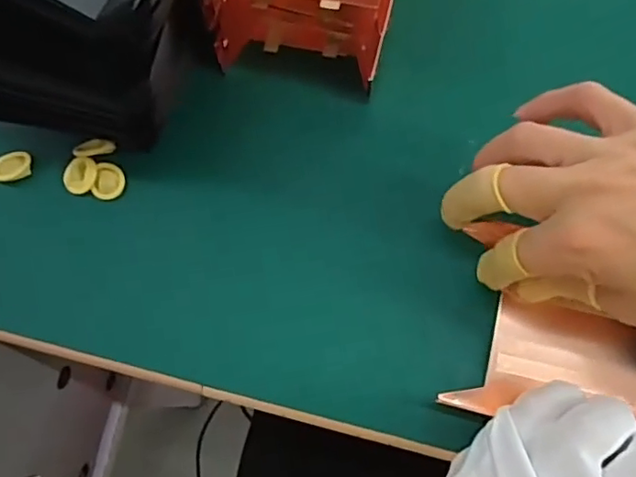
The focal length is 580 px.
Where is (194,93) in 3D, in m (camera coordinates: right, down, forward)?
(-0.068, -0.080, 0.320)

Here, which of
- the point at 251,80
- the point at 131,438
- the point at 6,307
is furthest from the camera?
the point at 131,438

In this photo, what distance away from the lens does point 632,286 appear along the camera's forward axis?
0.199 meters

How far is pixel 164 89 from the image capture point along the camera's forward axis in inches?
10.39

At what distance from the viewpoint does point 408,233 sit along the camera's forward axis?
0.330 m

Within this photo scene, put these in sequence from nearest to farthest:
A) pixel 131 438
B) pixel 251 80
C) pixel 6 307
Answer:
pixel 6 307 → pixel 251 80 → pixel 131 438

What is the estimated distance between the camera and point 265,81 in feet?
1.081

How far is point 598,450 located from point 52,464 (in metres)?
0.333

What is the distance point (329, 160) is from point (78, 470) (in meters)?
0.293

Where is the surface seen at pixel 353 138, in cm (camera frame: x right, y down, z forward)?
(2.0, -5.7, 33.1)

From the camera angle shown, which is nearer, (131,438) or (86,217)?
(86,217)

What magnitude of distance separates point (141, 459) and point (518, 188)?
2.760 feet

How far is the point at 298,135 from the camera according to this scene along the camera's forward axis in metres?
0.331

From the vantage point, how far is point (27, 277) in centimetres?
29.7

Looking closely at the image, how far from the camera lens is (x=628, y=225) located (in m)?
0.195

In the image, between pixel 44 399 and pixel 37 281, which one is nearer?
pixel 37 281

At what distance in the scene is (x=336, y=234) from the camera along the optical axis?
33.5 cm

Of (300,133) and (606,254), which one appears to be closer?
(606,254)

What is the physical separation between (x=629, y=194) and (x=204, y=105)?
0.219m

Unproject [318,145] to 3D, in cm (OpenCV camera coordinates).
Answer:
(0.0, -5.3, 33.2)

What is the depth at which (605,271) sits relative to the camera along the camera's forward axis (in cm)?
20.2

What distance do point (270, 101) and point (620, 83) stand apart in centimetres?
25.3

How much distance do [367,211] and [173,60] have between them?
5.26 inches
